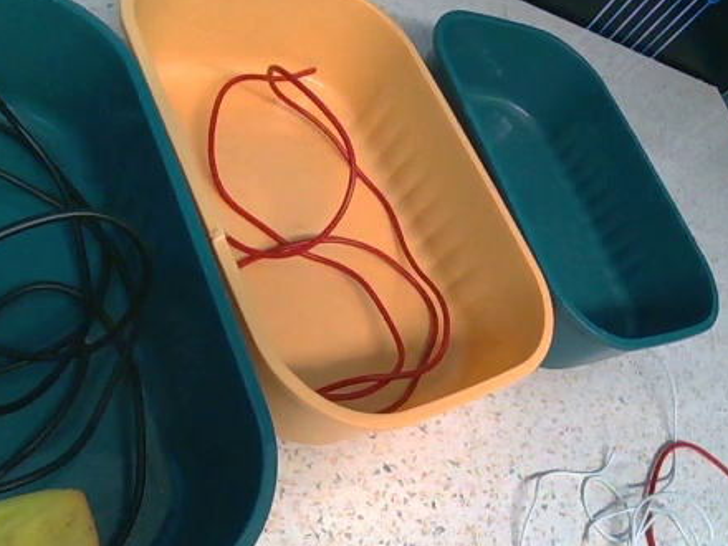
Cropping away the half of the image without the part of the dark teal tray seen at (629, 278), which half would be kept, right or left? right
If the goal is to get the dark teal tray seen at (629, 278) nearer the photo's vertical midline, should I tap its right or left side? right
